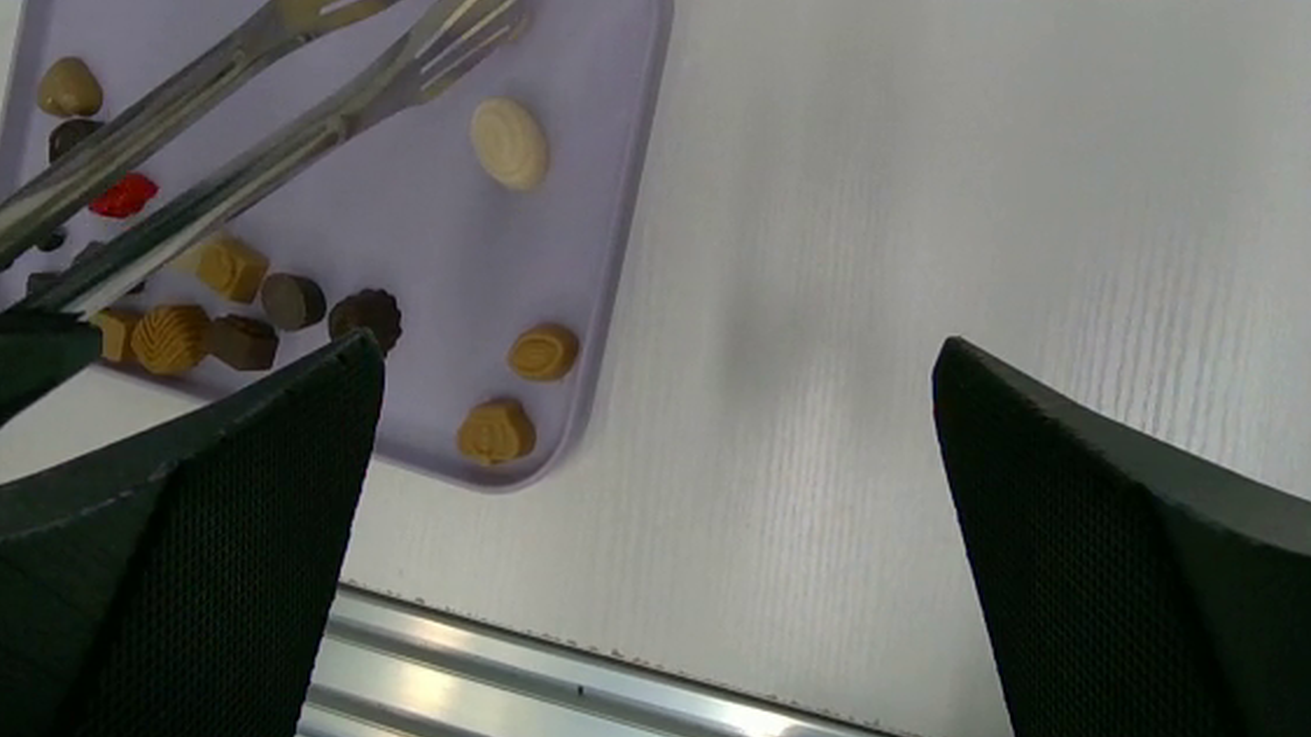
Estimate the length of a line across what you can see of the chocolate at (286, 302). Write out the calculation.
Real size ≈ 2.4 cm
Opposite edges: (262, 302), (325, 302)
Size in the image = 325 − 262 = 63 px
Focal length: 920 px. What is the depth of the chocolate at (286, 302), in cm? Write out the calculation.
Depth = focal length × real size ÷ size in the image = 920 × 2.4 ÷ 63 = 35.0 cm
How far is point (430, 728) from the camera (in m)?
0.360
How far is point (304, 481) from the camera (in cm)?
11.9
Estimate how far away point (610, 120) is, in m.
0.348
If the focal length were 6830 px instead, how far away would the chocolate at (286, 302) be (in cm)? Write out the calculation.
Depth = focal length × real size ÷ size in the image = 6830 × 2.4 ÷ 63 = 260.2 cm
